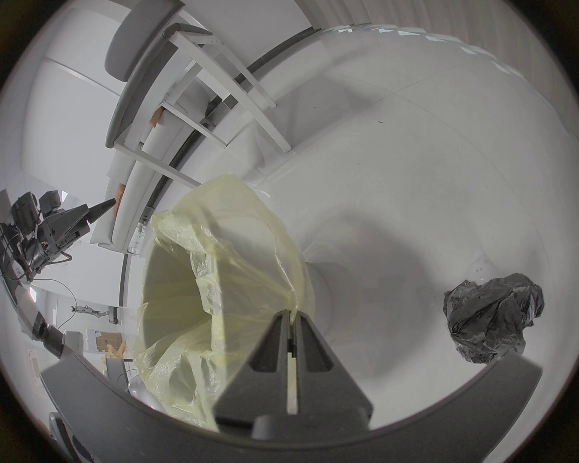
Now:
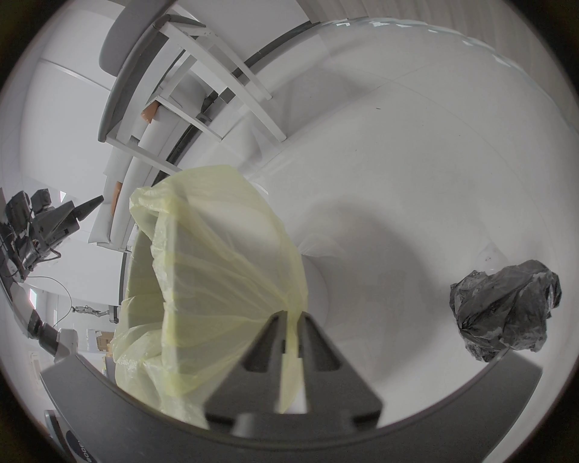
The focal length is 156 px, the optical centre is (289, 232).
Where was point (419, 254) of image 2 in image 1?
[416, 261]
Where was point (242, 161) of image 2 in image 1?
[248, 168]
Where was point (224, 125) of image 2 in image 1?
[228, 131]
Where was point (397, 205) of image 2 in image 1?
[396, 215]
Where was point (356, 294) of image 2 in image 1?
[357, 299]
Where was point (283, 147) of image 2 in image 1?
[288, 157]
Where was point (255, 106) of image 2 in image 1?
[260, 115]
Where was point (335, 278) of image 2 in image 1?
[337, 283]
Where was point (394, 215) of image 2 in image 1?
[393, 225]
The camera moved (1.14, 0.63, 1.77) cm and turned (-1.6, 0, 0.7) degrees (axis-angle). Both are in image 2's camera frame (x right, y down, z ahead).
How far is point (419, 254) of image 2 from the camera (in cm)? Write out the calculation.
In image 1: (416, 261)
Lens distortion: too large to triangulate
Depth ≈ 18.9 cm
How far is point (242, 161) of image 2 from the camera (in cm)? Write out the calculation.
In image 1: (248, 168)
Lens distortion: small
With the camera's turn undone = (248, 168) rotated by (1.6, 0, -0.7) degrees = (247, 163)
Shift in x = 247 - 242 = 5 px, too small to triangulate
Depth ≈ 51.6 cm
